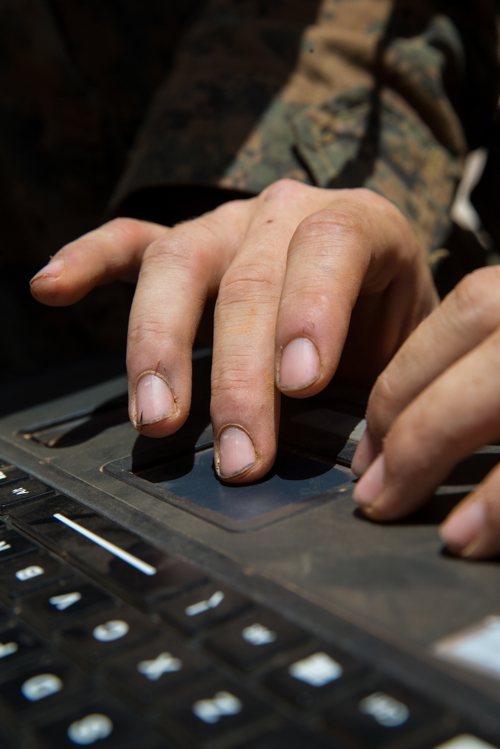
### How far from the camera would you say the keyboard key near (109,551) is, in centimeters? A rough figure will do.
approx. 24 centimeters

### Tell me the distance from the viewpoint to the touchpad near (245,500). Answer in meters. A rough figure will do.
approx. 0.27 meters

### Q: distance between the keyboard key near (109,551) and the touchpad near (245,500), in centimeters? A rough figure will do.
approx. 4 centimeters

